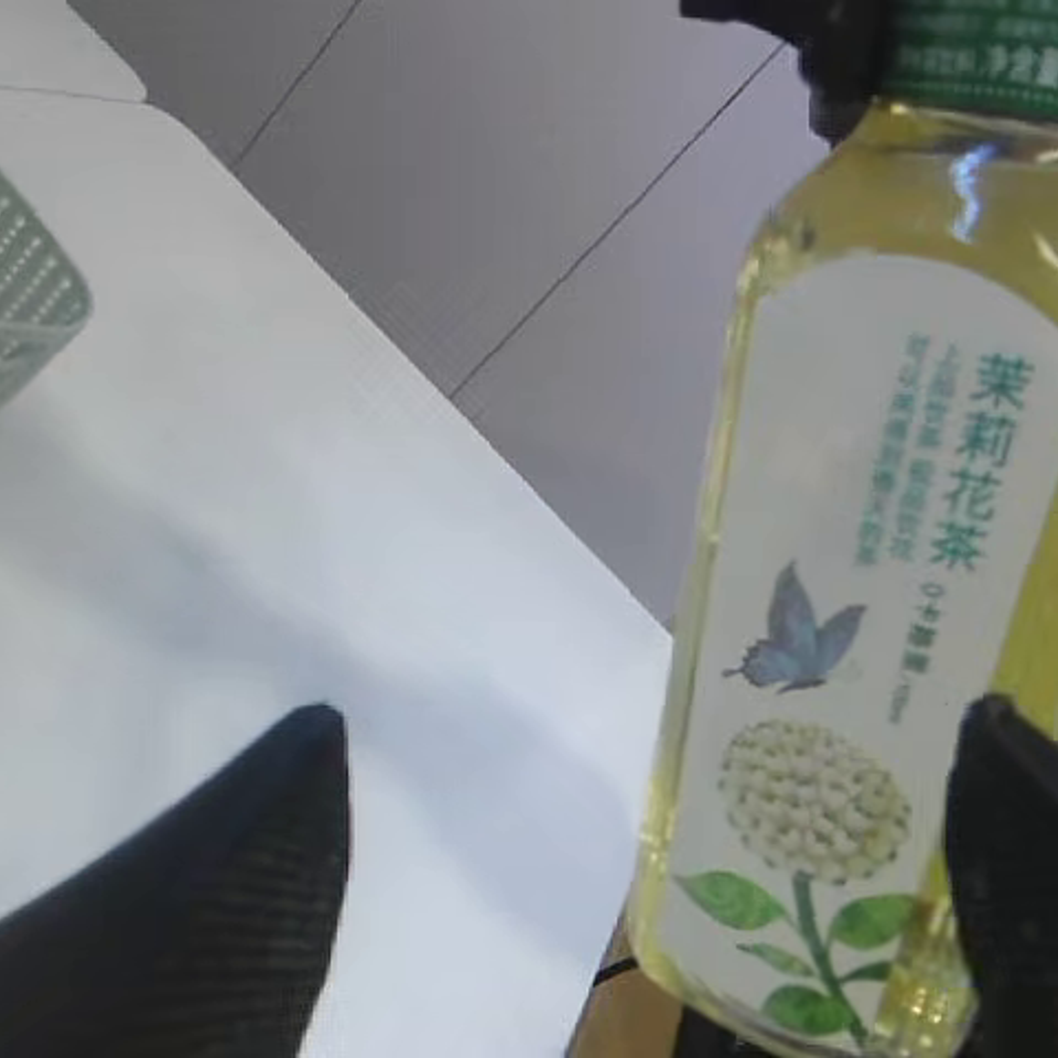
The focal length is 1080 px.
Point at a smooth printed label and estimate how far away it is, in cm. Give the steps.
Location: (865, 662)
Edges: (711, 598), (985, 689)
Span in the image = sqrt((985 - 711)**2 + (689 - 598)**2) = 289 px
True span ~ 3.7 cm
Distance = focal length * true span / span in the image = 1080 * 3.7 / 289 = 13.8 cm
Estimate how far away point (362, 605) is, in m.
0.581
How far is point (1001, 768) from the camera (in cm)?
10.4
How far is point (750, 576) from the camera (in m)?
0.144
